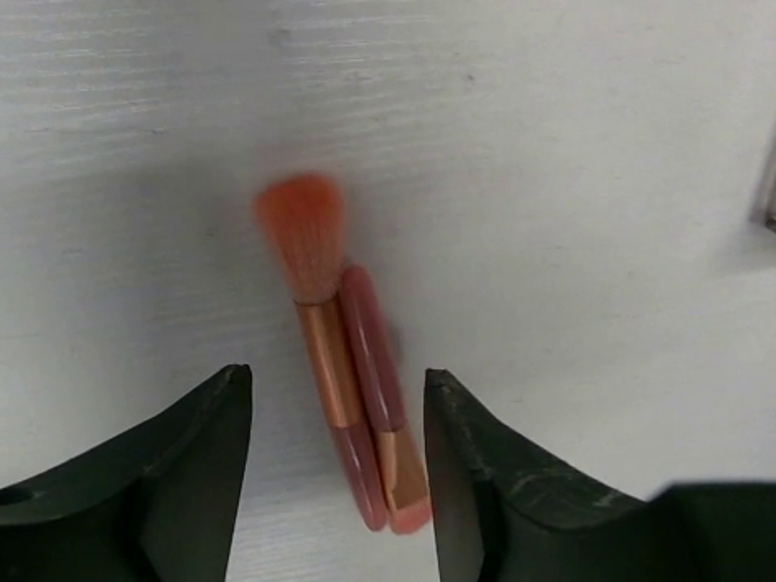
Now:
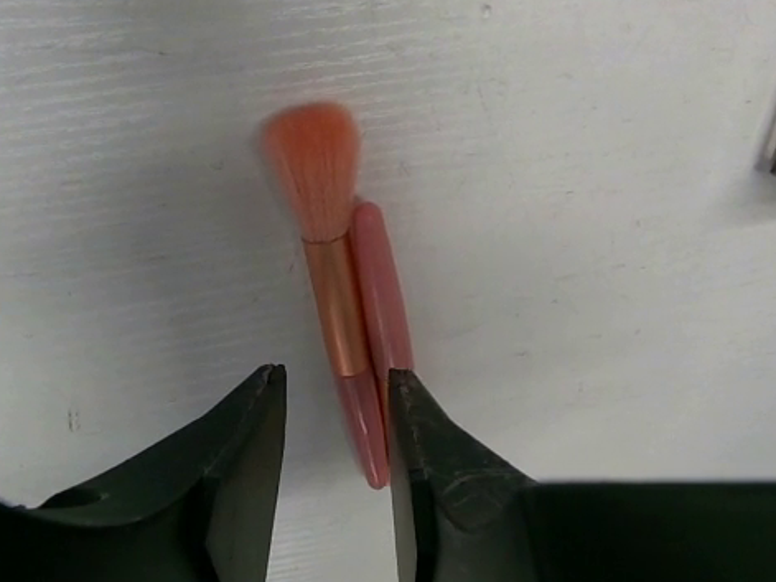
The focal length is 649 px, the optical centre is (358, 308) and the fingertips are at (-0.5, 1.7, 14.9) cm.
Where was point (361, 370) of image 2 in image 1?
[355, 421]
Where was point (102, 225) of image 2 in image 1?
[100, 288]
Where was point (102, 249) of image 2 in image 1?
[101, 310]
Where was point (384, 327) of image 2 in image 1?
[376, 379]
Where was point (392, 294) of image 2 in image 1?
[382, 351]
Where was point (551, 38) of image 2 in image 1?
[535, 104]
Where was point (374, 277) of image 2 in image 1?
[365, 335]
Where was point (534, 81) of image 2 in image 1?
[519, 144]
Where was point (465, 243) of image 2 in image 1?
[455, 297]
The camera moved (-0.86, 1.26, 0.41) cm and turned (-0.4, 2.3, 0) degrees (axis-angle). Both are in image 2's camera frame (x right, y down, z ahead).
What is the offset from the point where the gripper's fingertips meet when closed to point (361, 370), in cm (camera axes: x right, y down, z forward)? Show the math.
Same point in image 1: (355, 421)
Lens distortion: small
Corrected for the turn = (355, 421) rotated by (0.4, -2.3, 0) degrees = (329, 416)
Disparity in y = 416 - 370 = 46 px
Pixels from centre = 416 - 308 = 108 px
Depth = (focal length · move down - pixels from centre · move ahead) / disparity = (649 · 1.26 - 108 · 0.41) / 46 = (817.74 - 44.28) / 46 = 773.46 / 46 = 16.8 cm
Right of the camera = (x - centre x) · depth / focal length = (361 - 358) · 16.8 / 649 = 0.1 cm
Down from the camera = (y - centre y) · depth / focal length = (370 - 308) · 16.8 / 649 = 1.6 cm
Offset = (right, down, depth) - fingertips = (0.1, 1.6, 16.8) - (-0.5, 1.7, 14.9) = (0.6, -0.1, 1.9) cm
If I closed now, would that point be between the fingertips? maybe
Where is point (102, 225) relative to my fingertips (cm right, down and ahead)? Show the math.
Same point in image 1: (100, 288)
Lens distortion: small
Corrected for the turn = (100, 288) rotated by (0.4, -2.3, 0) degrees = (69, 283)
Disparity in y = 283 - 225 = 58 px
Pixels from centre = 283 - 308 = -25 px
Depth = (focal length · move down - pixels from centre · move ahead) / disparity = (649 · 1.26 - (-25) · 0.41) / 58 = (817.74 - (-10.25)) / 58 = 827.99 / 58 = 14.3 cm
Right of the camera = (x - centre x) · depth / focal length = (102 - 358) · 14.3 / 649 = -5.6 cm
Down from the camera = (y - centre y) · depth / focal length = (225 - 308) · 14.3 / 649 = -1.8 cm
Offset = (right, down, depth) - fingertips = (-5.6, -1.8, 14.3) - (-0.5, 1.7, 14.9) = (-5.1, -3.5, -0.6) cm
If I closed now, would that point be between the fingertips? no
